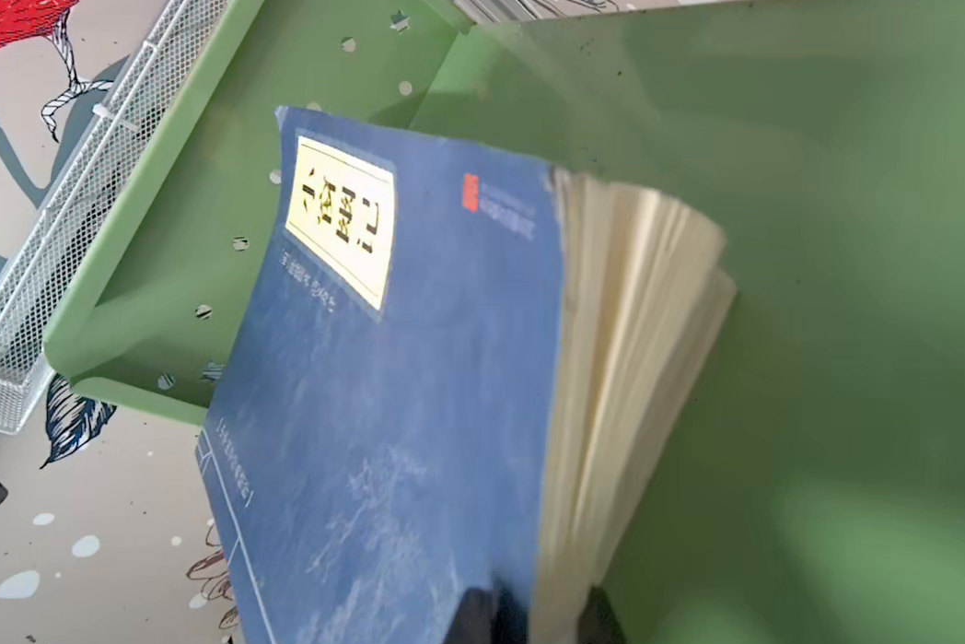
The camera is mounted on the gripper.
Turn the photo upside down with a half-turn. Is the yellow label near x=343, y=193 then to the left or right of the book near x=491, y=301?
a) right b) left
a)
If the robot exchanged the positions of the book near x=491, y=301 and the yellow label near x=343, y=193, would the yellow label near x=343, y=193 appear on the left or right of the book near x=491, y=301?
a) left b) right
b)
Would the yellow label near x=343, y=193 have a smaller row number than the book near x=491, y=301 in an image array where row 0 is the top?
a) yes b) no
a)
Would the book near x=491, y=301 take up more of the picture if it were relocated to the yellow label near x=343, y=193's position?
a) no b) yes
a)
